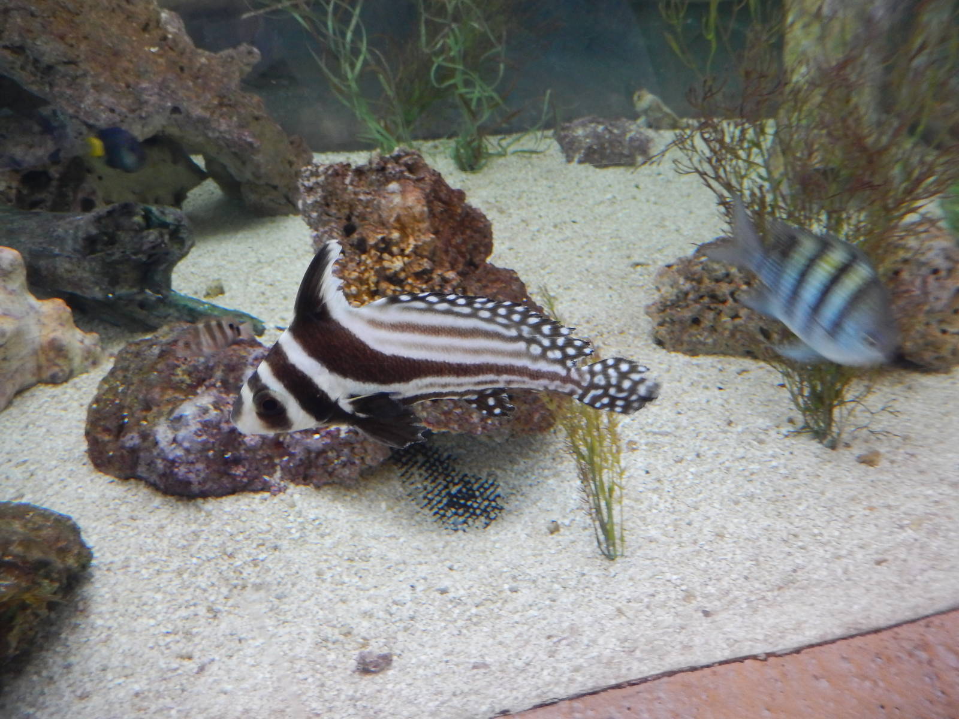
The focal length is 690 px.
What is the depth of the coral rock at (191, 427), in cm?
56.0
